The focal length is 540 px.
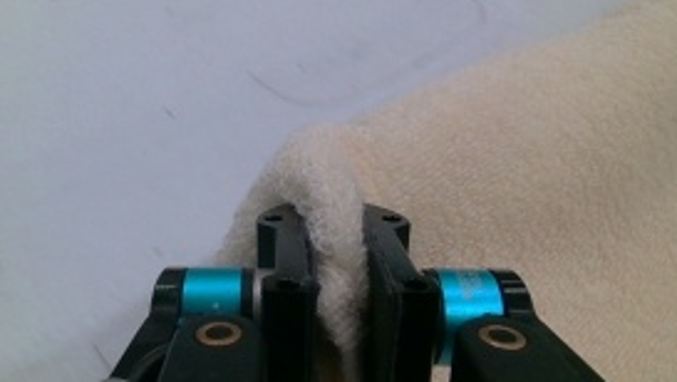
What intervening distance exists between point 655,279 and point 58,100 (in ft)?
0.757

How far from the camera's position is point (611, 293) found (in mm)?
188

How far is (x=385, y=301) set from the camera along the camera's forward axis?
83 mm

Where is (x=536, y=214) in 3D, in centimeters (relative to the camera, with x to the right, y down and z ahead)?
(6.4, 0.8, 18.5)

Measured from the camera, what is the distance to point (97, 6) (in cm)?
24.9

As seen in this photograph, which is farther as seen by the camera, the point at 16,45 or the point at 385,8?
the point at 385,8

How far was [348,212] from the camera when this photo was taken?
0.352 ft

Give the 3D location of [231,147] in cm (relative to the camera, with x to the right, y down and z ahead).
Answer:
(-4.2, -1.7, 20.6)

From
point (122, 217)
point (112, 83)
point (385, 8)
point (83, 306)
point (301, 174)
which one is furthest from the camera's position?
point (385, 8)

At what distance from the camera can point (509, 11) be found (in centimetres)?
31.0

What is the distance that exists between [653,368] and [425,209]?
0.088 m

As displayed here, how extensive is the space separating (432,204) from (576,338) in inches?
2.47

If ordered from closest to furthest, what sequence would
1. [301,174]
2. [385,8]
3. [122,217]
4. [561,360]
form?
[561,360] → [301,174] → [122,217] → [385,8]

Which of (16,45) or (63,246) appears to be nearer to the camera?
(63,246)

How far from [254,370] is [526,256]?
139 millimetres

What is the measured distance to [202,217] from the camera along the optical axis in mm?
183

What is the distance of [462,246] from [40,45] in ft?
0.634

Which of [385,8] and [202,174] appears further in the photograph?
[385,8]

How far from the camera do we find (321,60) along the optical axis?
0.826ft

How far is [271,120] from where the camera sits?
0.220 meters

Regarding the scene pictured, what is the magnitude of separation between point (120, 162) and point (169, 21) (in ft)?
0.301

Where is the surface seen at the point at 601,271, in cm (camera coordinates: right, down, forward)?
(8.8, 2.8, 19.1)

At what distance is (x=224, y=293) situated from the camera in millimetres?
83
